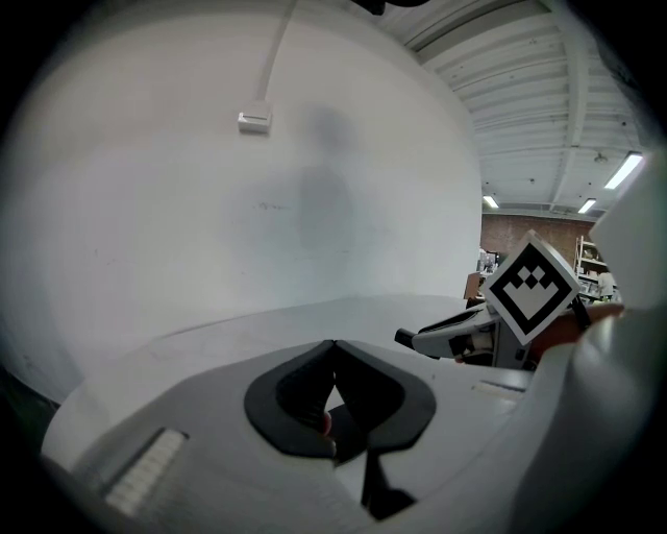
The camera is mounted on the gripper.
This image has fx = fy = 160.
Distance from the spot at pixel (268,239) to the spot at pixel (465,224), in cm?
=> ~139.5 cm
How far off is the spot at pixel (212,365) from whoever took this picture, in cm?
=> The camera is 22.3 cm from the spot at pixel (212,365).
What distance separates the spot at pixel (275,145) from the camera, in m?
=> Its depth is about 0.380 m.
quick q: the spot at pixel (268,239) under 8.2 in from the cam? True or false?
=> false
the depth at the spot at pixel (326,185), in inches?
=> The spot at pixel (326,185) sits about 18.7 in away.
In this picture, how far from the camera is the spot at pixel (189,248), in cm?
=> The camera is 33.0 cm from the spot at pixel (189,248).
